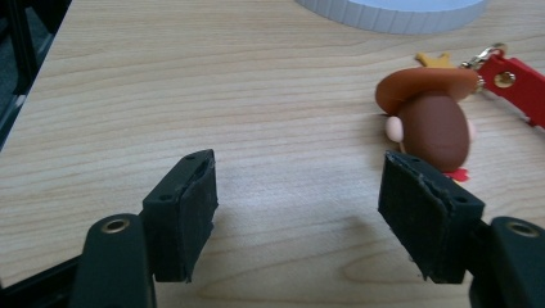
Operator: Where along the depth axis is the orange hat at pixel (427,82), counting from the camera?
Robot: 112 millimetres
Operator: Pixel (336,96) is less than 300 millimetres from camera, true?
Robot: Yep
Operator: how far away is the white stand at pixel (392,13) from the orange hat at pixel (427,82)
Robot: 84 millimetres
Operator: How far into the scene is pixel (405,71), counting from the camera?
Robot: 114 millimetres
